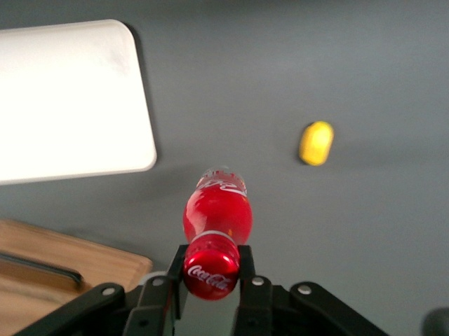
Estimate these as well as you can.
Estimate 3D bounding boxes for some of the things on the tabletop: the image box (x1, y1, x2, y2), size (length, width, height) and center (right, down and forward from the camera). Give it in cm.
yellow plastic object: [299, 121, 334, 166]; [7.7, 4.9, 4.4]; [16.6, -4.9, 49.5] cm

